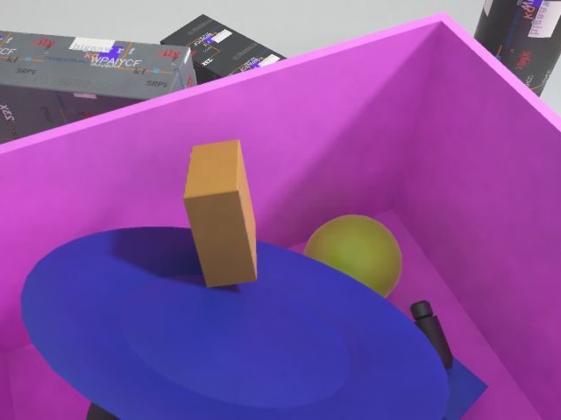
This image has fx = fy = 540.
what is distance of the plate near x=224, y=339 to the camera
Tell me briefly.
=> Maybe 11.1 in.
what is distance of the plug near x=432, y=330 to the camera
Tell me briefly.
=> Maybe 16.7 in.
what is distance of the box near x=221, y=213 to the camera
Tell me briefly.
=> Maybe 11.9 in.
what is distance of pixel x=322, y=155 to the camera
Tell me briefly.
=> Maybe 17.2 in.
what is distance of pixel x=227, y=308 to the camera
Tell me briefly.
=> Maybe 12.4 in.
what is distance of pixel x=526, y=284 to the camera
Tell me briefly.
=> Maybe 15.4 in.
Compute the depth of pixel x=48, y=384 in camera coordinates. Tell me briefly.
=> It's about 17.6 in away.
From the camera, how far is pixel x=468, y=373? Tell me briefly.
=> The camera is 16.9 in from pixel x=468, y=373.
